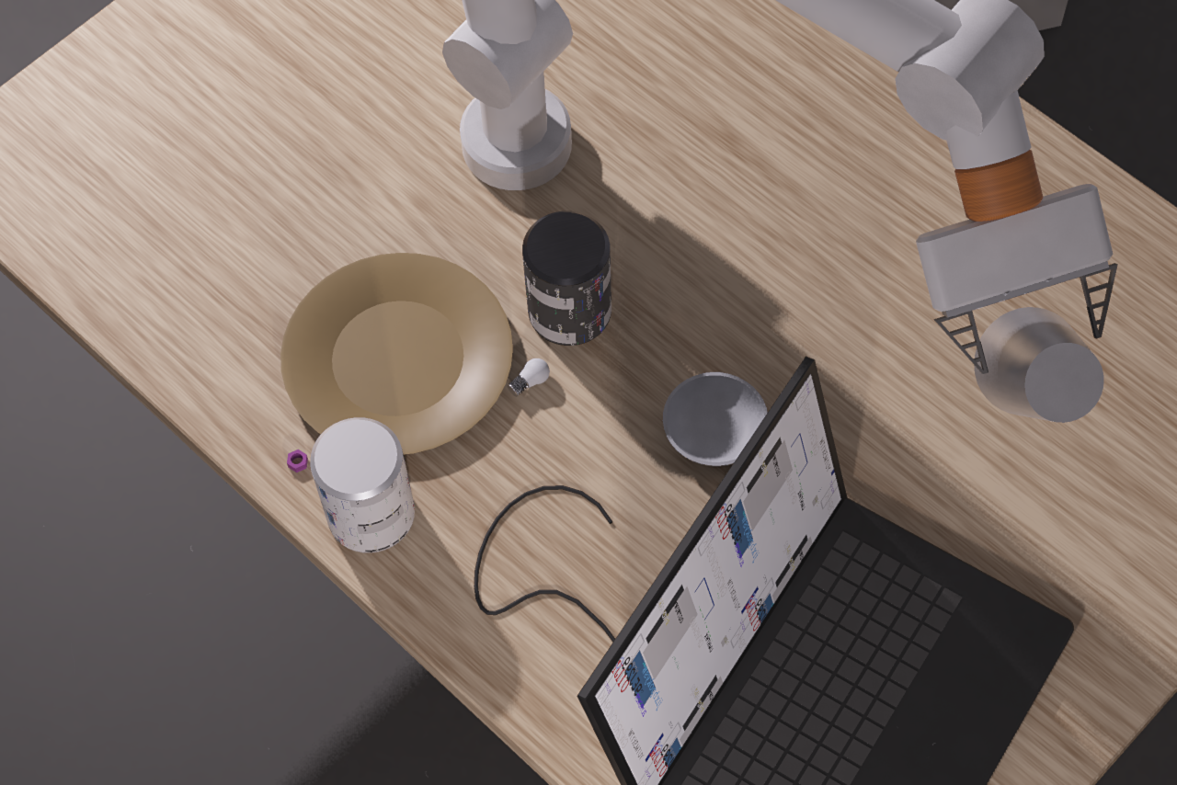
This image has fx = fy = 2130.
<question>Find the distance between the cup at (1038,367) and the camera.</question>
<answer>About 1.59 metres.</answer>
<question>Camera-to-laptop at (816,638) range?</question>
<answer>About 1.72 metres from the camera.</answer>
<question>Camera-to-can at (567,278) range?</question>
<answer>About 1.77 metres.</answer>
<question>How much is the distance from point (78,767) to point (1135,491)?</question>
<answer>1.19 metres or so.</answer>
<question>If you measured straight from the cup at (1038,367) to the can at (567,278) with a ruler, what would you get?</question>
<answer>About 0.40 metres, straight-line.</answer>
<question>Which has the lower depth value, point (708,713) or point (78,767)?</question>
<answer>Point (708,713), I think.</answer>
